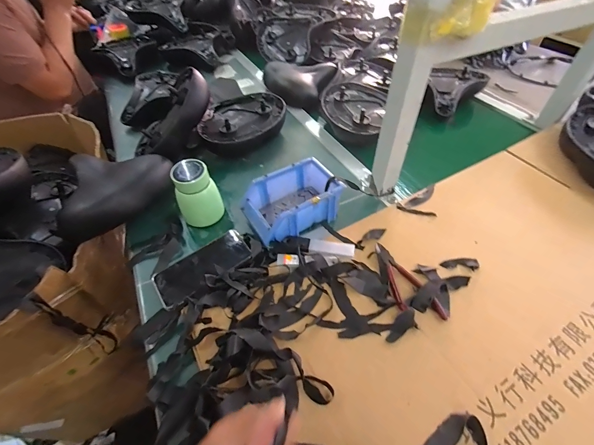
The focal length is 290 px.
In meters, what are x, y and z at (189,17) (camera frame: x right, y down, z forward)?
(-0.487, -0.932, 1.332)

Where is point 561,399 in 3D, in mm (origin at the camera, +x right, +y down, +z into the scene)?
(340, 228, 377)

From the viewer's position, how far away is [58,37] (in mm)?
965

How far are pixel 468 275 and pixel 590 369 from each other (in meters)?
0.182

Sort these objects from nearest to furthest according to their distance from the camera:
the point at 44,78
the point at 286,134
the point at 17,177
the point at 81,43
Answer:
1. the point at 17,177
2. the point at 286,134
3. the point at 44,78
4. the point at 81,43

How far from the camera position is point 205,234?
0.591 m

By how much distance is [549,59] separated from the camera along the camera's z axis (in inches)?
43.12

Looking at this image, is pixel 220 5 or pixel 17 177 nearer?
pixel 17 177

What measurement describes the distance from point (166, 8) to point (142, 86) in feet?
2.283

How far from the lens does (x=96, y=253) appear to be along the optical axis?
0.718 metres

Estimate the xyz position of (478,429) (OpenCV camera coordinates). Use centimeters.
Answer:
(21.7, 24.8, 35.2)

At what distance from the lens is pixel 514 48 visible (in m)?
1.092

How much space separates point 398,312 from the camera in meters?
0.447

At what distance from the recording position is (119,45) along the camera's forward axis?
47.77 inches

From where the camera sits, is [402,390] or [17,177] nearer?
[402,390]

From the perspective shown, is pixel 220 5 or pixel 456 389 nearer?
pixel 456 389

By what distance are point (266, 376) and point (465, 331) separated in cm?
29.7

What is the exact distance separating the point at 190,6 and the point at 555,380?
1732mm

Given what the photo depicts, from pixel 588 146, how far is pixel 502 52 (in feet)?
2.187

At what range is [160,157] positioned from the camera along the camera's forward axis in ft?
2.075

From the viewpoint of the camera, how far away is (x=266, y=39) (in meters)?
1.122

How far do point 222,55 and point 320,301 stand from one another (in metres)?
1.186

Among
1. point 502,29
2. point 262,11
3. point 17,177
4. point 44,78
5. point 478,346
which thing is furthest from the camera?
point 262,11
